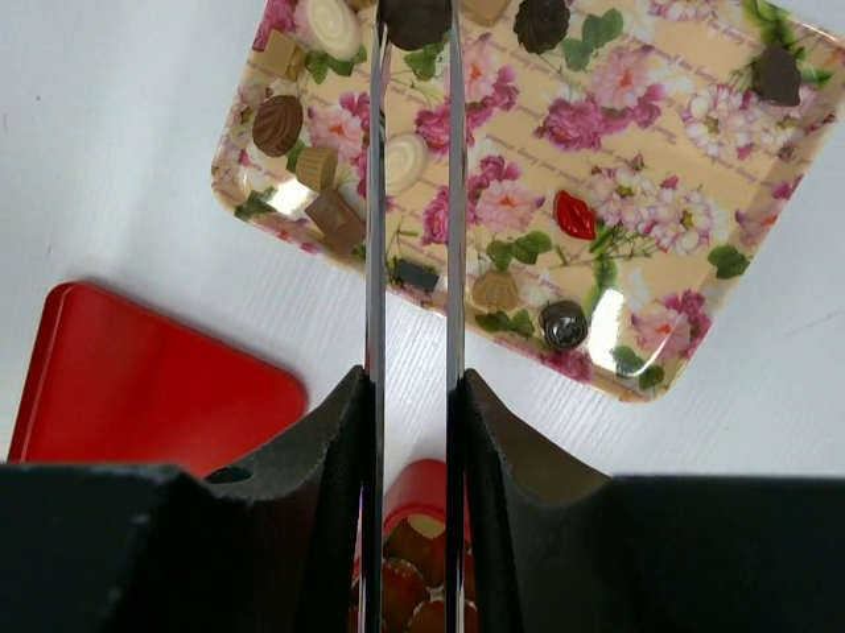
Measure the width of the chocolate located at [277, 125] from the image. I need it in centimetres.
2.5

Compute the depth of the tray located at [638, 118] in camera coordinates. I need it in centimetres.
27.9

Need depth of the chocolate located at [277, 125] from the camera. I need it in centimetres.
29.0

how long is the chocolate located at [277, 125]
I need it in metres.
0.035

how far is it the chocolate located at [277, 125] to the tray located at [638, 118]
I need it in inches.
7.8

